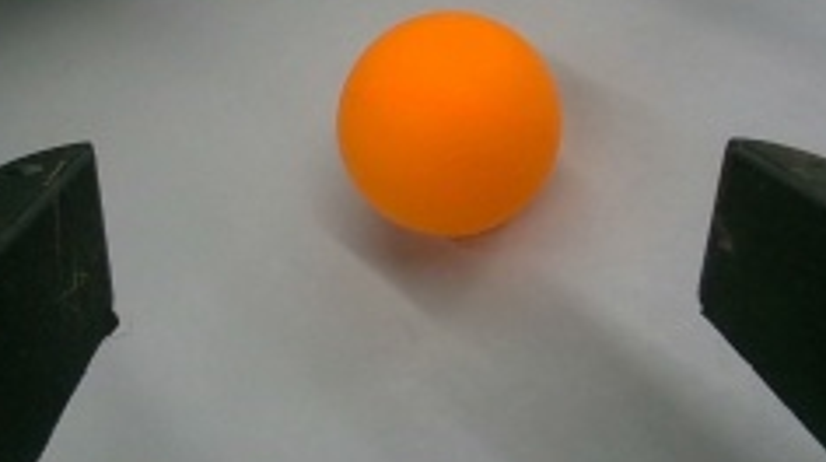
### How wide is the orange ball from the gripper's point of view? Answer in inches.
1.5 inches

